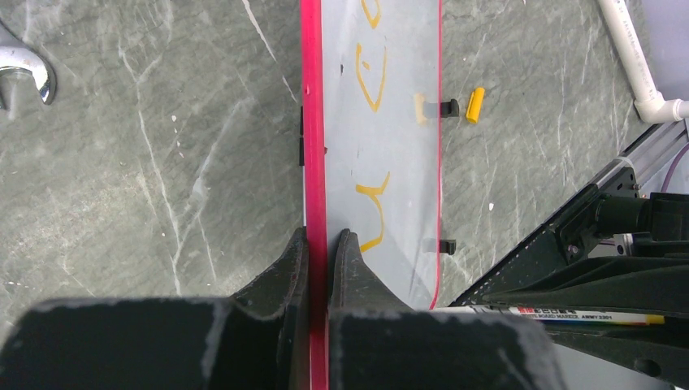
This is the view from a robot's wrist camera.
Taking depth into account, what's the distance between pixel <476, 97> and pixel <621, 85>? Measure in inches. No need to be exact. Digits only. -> 12
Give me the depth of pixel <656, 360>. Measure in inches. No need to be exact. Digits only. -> 6
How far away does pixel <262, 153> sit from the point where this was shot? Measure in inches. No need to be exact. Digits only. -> 12
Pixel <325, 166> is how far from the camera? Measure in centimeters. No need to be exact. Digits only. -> 14
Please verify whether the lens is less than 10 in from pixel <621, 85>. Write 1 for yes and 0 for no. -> 0
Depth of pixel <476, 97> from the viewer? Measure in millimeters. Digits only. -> 408
